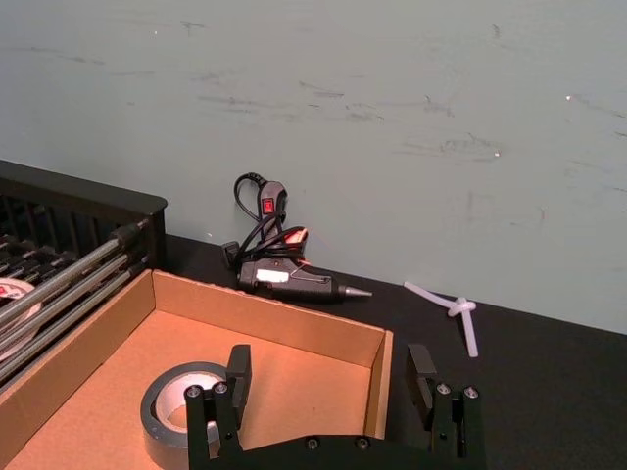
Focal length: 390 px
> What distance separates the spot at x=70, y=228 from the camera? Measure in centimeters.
That's 34.3 cm.
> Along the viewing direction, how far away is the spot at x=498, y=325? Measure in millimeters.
About 363 mm.
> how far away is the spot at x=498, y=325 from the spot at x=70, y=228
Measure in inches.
Somewhere around 15.9 in.
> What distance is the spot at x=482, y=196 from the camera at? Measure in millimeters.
I'd say 338 mm.
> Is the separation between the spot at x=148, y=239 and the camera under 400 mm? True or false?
true
